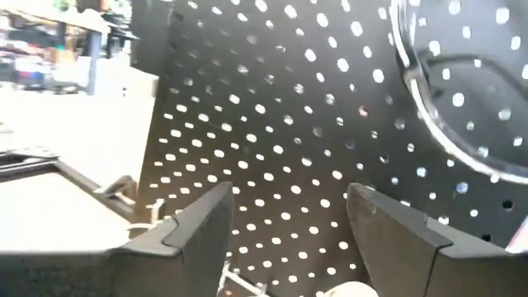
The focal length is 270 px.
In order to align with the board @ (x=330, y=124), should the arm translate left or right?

right

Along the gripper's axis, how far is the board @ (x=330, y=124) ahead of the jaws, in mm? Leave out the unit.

95

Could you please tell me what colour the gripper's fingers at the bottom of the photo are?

Dark grey or black

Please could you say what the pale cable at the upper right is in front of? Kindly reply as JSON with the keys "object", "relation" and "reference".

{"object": "pale cable", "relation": "in front of", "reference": "dark perforated panel"}

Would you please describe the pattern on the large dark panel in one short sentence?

The panel has a regular pattern of small round holes, many of which look bright white.

